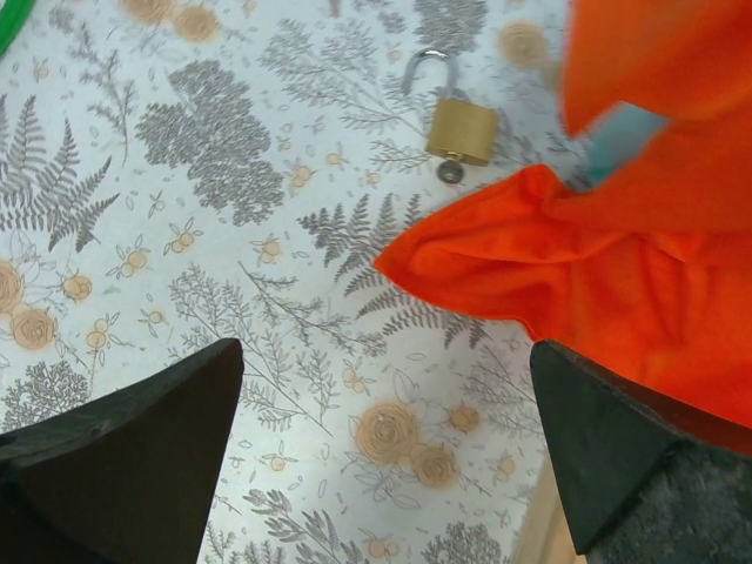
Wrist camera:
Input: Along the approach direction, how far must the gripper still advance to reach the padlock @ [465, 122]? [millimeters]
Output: 248 mm
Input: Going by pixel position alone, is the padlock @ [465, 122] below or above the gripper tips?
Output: above
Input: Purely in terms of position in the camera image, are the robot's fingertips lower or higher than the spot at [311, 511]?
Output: higher
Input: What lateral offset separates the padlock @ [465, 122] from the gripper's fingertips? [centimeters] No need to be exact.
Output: right: 6 cm
